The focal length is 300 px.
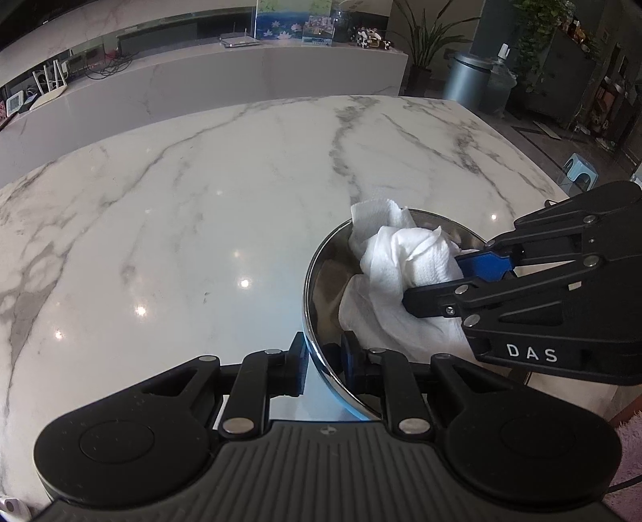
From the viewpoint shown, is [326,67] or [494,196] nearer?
[494,196]

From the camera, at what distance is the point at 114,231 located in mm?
228

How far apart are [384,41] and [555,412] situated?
1.731m

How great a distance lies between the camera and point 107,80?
80.1cm

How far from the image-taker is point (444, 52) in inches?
57.62

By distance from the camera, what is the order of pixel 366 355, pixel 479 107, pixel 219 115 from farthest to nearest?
pixel 479 107 → pixel 219 115 → pixel 366 355

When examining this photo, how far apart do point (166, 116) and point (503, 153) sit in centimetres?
130.7

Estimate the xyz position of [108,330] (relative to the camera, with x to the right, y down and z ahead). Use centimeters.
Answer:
(-16.2, 4.6, 17.5)

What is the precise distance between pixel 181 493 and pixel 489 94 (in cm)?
223.8

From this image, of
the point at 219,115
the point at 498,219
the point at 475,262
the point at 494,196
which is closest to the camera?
the point at 475,262

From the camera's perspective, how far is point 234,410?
0.066 meters

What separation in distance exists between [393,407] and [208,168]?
0.305 metres

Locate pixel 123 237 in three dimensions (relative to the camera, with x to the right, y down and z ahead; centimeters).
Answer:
(-18.5, -2.8, 22.6)

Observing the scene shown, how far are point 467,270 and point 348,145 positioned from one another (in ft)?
0.827

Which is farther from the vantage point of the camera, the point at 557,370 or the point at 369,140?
the point at 369,140

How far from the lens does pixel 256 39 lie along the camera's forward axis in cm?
109.2

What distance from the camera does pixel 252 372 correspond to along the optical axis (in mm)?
89

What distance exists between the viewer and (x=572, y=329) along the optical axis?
6.6cm

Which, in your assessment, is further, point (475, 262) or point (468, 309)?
point (475, 262)

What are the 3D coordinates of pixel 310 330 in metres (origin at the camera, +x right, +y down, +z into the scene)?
(-0.007, 0.027, 0.126)

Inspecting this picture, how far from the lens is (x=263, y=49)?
1.024 m

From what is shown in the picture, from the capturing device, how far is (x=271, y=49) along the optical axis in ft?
3.407

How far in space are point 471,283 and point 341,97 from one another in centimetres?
44.5
